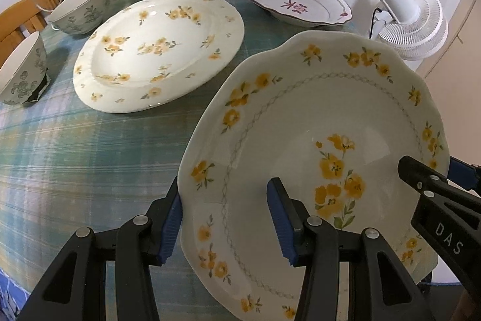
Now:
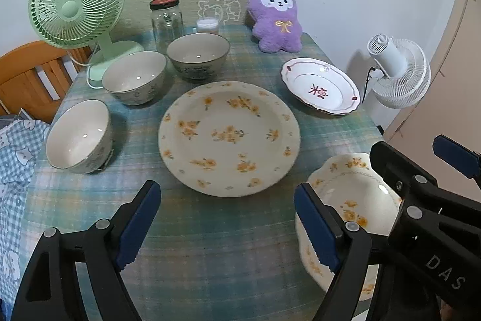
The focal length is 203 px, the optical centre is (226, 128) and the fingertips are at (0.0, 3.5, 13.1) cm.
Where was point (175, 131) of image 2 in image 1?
[97, 47]
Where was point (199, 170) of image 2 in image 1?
[103, 84]
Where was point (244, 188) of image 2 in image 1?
[138, 100]
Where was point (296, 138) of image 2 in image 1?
[235, 40]
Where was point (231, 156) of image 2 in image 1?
[150, 69]
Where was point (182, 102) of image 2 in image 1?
[114, 19]
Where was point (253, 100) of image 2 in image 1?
[194, 8]
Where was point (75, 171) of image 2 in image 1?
[6, 100]
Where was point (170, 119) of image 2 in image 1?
[96, 37]
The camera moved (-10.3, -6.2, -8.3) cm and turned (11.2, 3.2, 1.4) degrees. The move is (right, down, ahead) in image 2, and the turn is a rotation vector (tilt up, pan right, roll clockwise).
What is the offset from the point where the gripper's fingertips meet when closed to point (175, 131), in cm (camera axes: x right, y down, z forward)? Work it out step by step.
Match in image 1: (97, 47)
Lens distortion: too large to triangulate
Depth ≈ 29.2 cm
Right of the camera ≈ -7.5 cm
Down from the camera ≈ 0.4 cm
From the fingertips = (right, down, depth) - fingertips = (-7.5, 0.4, 29.2) - (0.0, 3.5, 13.1) = (-7.5, -3.1, 16.1) cm
Is that point where the fingertips would close? no
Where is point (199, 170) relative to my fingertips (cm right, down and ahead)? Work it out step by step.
Match in image 1: (103, 84)
Lens distortion: too large to triangulate
Depth ≈ 25.3 cm
Right of the camera ≈ -3.5 cm
Down from the camera ≈ 5.3 cm
From the fingertips = (right, down, depth) - fingertips = (-3.5, 5.3, 25.3) - (0.0, 3.5, 13.1) = (-3.5, 1.8, 12.2) cm
Is that point where the fingertips would close? no
